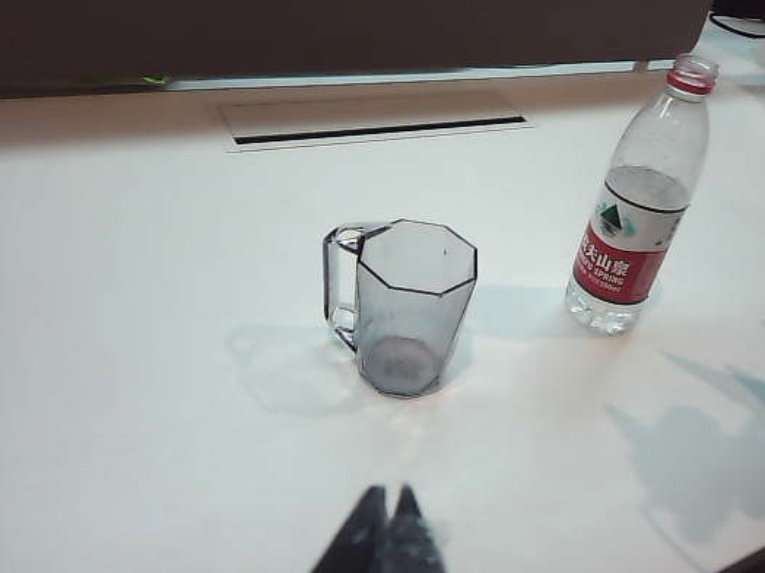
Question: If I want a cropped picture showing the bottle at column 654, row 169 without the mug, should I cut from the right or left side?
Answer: left

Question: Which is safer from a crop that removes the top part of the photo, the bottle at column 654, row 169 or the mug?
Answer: the mug

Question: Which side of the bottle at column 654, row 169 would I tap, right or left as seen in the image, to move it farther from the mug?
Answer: left

